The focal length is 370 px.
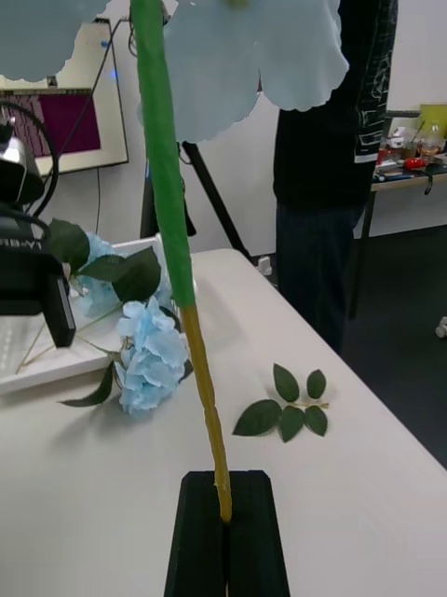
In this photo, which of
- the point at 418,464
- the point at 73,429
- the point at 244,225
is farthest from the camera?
the point at 244,225

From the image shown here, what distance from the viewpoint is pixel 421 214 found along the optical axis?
9.258 feet

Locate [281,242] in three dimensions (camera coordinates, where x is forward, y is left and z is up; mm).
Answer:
(1081, -186, 170)

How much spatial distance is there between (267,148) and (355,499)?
217.3 cm

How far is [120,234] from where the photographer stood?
2.268 metres

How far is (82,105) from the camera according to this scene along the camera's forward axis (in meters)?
1.714

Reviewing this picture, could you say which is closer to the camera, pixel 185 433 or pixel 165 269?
pixel 185 433

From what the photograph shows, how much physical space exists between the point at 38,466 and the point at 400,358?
63.47 inches

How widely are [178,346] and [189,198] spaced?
6.017ft

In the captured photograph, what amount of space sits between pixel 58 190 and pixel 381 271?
2011mm

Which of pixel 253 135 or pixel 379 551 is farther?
pixel 253 135

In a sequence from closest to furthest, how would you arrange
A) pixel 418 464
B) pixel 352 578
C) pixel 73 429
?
pixel 352 578 < pixel 418 464 < pixel 73 429

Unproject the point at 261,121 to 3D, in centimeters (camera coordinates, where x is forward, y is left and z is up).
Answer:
(214.6, -25.0, 104.8)

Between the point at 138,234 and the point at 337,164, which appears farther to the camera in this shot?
the point at 138,234

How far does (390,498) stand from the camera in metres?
0.403

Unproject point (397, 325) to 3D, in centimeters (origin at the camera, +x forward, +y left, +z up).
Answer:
(188.0, -92.0, -13.1)

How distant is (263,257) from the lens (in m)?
2.585

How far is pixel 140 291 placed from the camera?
2.172 feet

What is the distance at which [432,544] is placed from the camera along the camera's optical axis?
36.2 cm

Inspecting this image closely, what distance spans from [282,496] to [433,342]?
1.646 metres

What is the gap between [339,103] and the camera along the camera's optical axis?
31.45 inches

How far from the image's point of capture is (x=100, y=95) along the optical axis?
1.779 m

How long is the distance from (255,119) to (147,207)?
1.351 m
